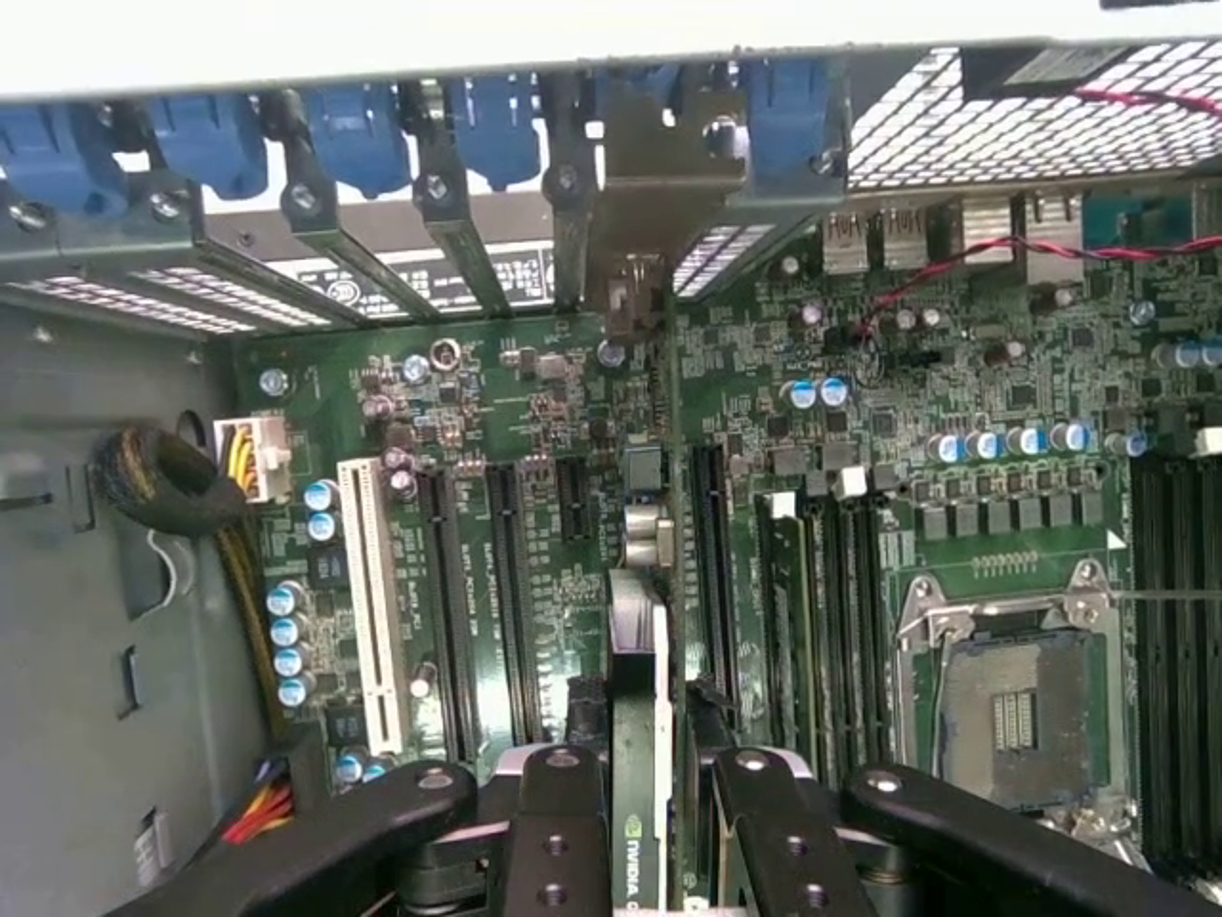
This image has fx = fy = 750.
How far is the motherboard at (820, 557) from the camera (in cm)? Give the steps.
Physical span ~ 29.4 cm
Opposite edges: (270, 609), (1203, 521)
Span in the image = sqrt((1203 - 270)**2 + (609 - 521)**2) = 937 px
Distance from the camera = focal length * physical span / span in the image = 750 * 29.4 / 937 = 23.5 cm
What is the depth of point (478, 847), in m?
0.093
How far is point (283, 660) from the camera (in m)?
0.219
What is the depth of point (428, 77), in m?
0.077
